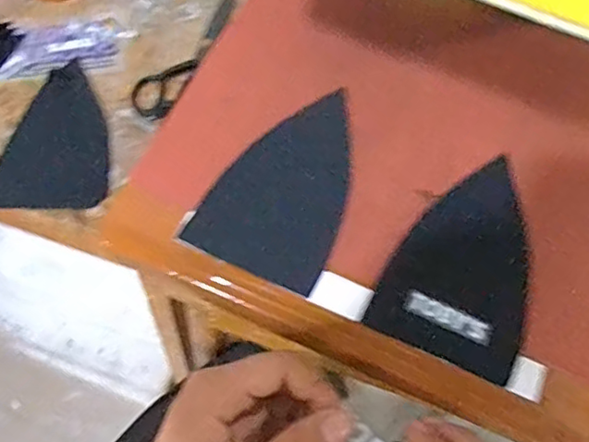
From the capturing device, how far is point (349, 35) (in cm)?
50.9

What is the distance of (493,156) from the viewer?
0.472 meters

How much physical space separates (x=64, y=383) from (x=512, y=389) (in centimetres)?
106.8

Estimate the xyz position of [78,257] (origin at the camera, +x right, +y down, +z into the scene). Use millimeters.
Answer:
(-420, 70, 1167)

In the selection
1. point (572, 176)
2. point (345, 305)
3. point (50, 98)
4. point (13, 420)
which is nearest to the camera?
point (345, 305)

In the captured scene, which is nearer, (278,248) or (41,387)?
(278,248)

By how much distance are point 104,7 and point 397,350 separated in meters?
0.549

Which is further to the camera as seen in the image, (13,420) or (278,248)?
(13,420)

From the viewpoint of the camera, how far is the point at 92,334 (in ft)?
3.967

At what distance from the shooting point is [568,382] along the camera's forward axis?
0.399 meters

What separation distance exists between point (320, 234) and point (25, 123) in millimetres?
375

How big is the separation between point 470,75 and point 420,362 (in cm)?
23.5

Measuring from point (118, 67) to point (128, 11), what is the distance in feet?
0.293

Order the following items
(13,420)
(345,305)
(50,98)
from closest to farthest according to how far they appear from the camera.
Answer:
1. (345,305)
2. (50,98)
3. (13,420)

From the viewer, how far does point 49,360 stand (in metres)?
1.233

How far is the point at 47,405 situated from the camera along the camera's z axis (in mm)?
1242

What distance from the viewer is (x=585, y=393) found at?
0.396m

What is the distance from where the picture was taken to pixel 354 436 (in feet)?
0.976

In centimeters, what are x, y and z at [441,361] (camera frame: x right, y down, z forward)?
(9.3, 8.9, 39.8)

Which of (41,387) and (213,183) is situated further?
(41,387)

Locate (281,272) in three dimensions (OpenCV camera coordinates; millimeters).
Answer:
(-9, 35, 426)

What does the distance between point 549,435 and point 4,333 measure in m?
1.132

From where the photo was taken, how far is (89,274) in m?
1.181
